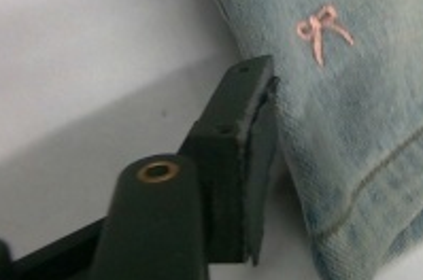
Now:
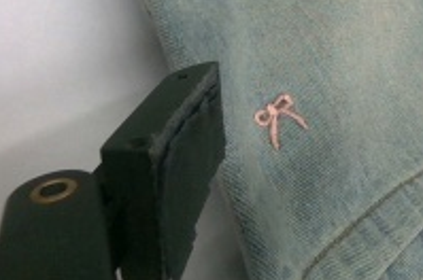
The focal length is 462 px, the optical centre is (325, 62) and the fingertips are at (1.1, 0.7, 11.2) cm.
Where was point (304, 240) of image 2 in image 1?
[349, 162]
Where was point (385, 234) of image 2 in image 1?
out of view
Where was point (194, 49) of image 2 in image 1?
out of view
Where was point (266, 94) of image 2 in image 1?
[308, 5]
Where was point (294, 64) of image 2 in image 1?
out of view
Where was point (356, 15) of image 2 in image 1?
out of view
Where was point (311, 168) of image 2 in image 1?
[357, 87]
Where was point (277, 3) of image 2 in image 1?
out of view
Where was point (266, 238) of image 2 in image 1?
[318, 157]
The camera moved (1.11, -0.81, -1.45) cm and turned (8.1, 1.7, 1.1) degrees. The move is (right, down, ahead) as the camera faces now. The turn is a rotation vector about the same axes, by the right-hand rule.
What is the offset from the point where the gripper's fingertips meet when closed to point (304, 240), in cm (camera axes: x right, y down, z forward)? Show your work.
Match in image 1: (349, 162)
Lens distortion: small
Corrected for the turn = (349, 162) rotated by (-8.1, -1.7, -1.1) degrees = (339, 232)
Disparity in x = 339 − 304 = 35 px
Pixels from centre = 339 − 325 = 14 px
Depth = (focal length × move right − pixels from centre × move ahead) ÷ disparity = (462 × 1.11 − 14 × (-1.45)) ÷ 35 = (512.82 − (-20.3)) ÷ 35 = 533.12 ÷ 35 = 15.2 cm
Right of the camera = (x − centre x) × depth ÷ focal length = (304 − 325) × 15.2 ÷ 462 = -0.7 cm
Down from the camera = (y − centre y) × depth ÷ focal length = (240 − 62) × 15.2 ÷ 462 = 5.9 cm
From the fingertips = (right, down, depth) − fingertips = (-0.7, 5.9, 15.2) − (1.1, 0.7, 11.2) = (-1.8, 5.2, 4.0) cm
Between the fingers? no
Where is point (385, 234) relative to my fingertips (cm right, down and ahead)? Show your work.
Match in image 1: out of view, so can't triangulate
Depth by eye ≈ 16.8 cm
Right of the camera = (x − centre x) × depth ÷ focal length = (385 − 325) × 16.8 ÷ 462 = 2.2 cm
Down from the camera = (y − centre y) × depth ÷ focal length = (234 − 62) × 16.8 ÷ 462 = 6.3 cm
From the fingertips = (right, down, depth) − fingertips = (2.2, 6.3, 16.8) − (1.1, 0.7, 11.2) = (1.1, 5.6, 5.6) cm
Between the fingers? no
